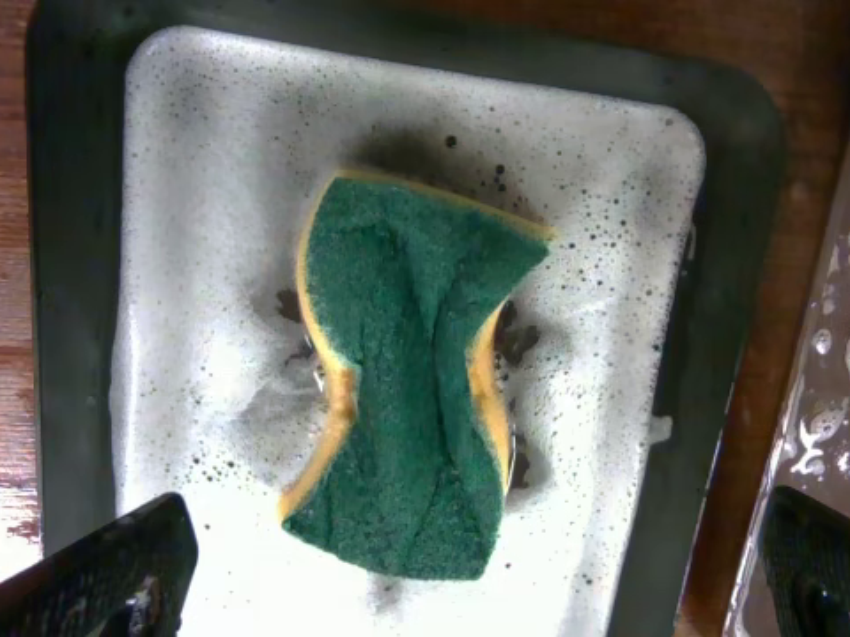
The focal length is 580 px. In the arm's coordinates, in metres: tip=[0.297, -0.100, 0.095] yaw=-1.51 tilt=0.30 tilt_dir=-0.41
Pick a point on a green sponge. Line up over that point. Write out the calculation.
Green sponge: pixel (415, 381)
Spot straight below the gripper: (446, 392)
Gap right in the picture: about -0.009 m
Gap up in the picture: about 0.004 m
Picture right, in the arm's axes = (cos(yaw), sin(yaw)) = (cos(-1.51), sin(-1.51)) = (0.061, -0.998)
Picture up, in the arm's axes = (-sin(yaw), cos(yaw)) = (0.998, 0.061)
Move = gap right * picture right + gap up * picture up = -0.009 * (0.061, -0.998) + 0.004 * (0.998, 0.061) = (0.003, 0.009) m
Target = tip + move = (0.297, -0.100) + (0.003, 0.009) = (0.300, -0.091) m
Length of the move = sqrt(0.003^2 + 0.009^2) = 0.009 m
Already lined up (within 0.02 m)? 0.009 < 0.02, so yes
